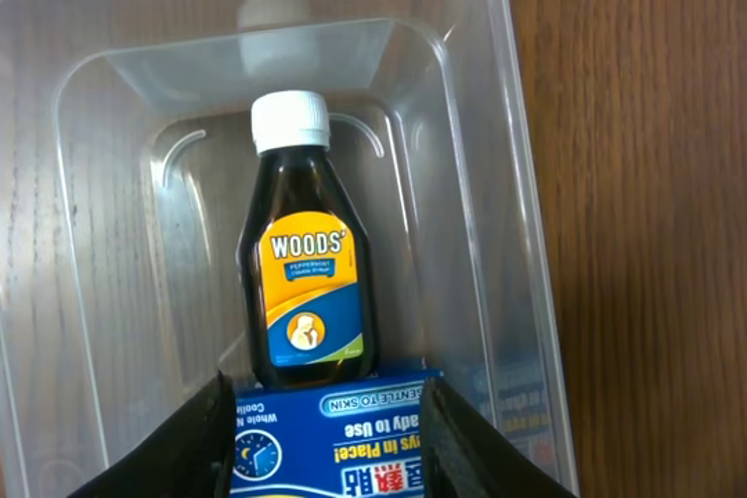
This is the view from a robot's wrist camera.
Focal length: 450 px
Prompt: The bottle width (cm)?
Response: About 5 cm.

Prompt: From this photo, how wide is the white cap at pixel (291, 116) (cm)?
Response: About 3 cm.

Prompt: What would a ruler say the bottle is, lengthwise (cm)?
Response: About 11 cm.

